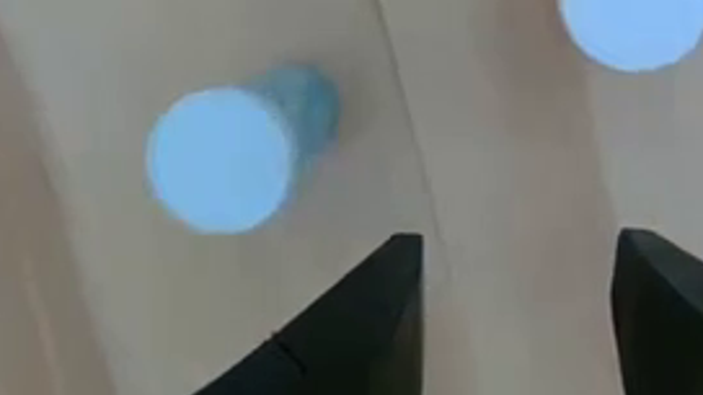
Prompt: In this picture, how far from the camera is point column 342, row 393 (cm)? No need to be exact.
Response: 7 centimeters

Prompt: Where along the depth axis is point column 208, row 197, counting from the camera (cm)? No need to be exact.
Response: 16 centimeters

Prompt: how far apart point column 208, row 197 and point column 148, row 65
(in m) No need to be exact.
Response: 0.08 meters

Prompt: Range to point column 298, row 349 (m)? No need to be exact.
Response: 0.08 meters

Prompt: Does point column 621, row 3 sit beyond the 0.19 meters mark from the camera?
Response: No

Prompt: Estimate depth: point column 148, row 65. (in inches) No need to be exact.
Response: 9 inches

